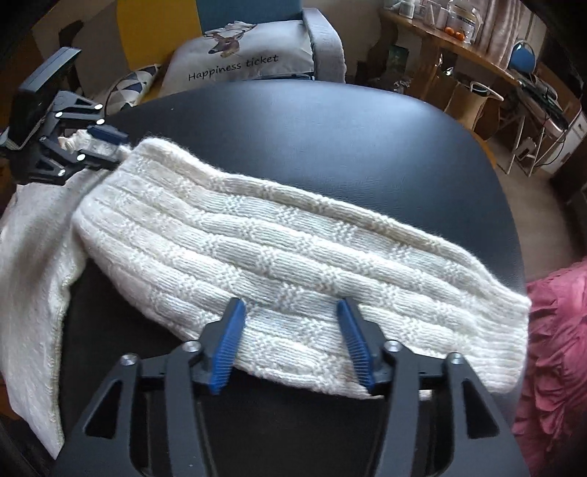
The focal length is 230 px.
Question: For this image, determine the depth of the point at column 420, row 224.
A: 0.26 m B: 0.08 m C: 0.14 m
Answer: C

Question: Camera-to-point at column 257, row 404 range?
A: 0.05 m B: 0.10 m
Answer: B

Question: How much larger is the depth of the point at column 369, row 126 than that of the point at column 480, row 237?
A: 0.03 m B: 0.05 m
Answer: B

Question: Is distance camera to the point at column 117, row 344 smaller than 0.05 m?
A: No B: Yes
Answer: A

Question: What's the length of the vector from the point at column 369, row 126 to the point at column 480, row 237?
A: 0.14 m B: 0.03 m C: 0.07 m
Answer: A

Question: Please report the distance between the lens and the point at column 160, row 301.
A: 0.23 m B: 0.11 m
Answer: B

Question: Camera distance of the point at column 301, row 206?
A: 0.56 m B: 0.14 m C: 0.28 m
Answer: B

